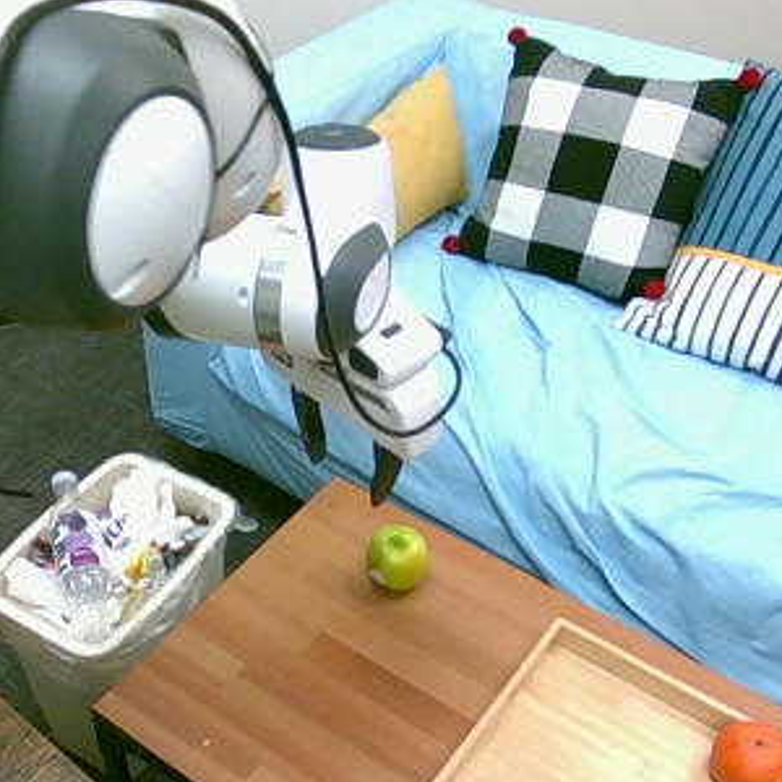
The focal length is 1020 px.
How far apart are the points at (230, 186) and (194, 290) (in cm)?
23.2
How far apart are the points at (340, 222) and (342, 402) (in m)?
0.220
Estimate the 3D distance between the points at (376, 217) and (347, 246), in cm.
6.0
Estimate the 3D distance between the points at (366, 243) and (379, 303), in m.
0.051
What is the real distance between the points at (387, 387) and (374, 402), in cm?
4.5
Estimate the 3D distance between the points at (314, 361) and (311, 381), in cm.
2.7
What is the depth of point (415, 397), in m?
0.839
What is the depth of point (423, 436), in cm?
86.5
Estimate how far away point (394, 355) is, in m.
0.818
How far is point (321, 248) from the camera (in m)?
0.714
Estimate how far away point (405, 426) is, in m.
0.851
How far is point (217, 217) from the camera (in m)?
0.538
